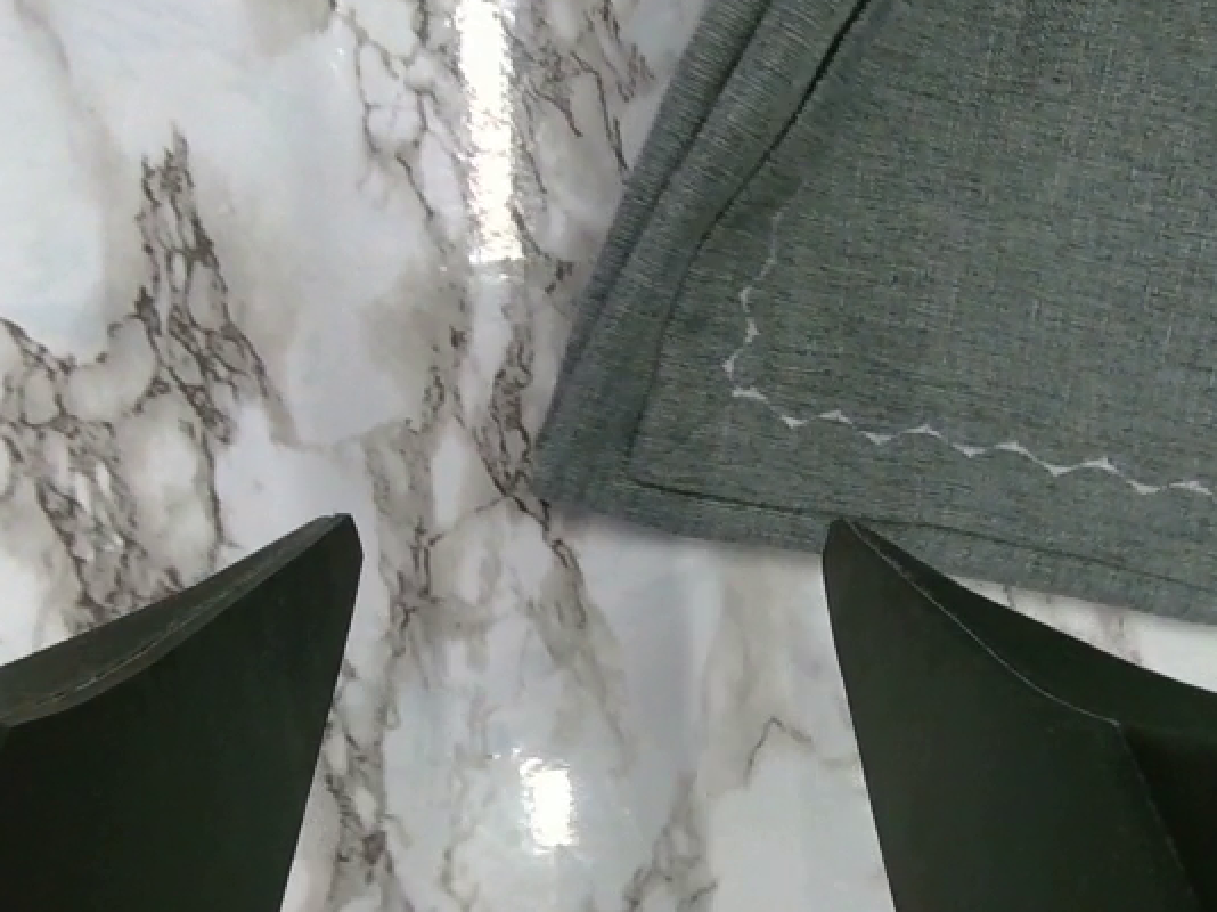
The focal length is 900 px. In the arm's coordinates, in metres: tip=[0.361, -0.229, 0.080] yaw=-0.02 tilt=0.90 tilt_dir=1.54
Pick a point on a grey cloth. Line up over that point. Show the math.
Grey cloth: pixel (972, 267)
Going straight down, the gripper lands at: (592, 518)
Error right in the picture ≈ 0.089 m
Error up in the picture ≈ 0.058 m
Picture right, in the arm's axes = (cos(yaw), sin(yaw)) = (cos(-0.02), sin(-0.02)) = (1.000, -0.020)
Picture up, in the arm's axes = (-sin(yaw), cos(yaw)) = (0.020, 1.000)
Move = error right * picture right + error up * picture up = 0.089 * (1.000, -0.020) + 0.058 * (0.020, 1.000) = (0.090, 0.056) m
New position = tip + move = (0.361, -0.229) + (0.090, 0.056) = (0.451, -0.173) m
Length of the move = sqrt(0.090^2 + 0.056^2) = 0.106 m
Lined up before moving (within 0.02 m)? 0.106 >= 0.02, so no
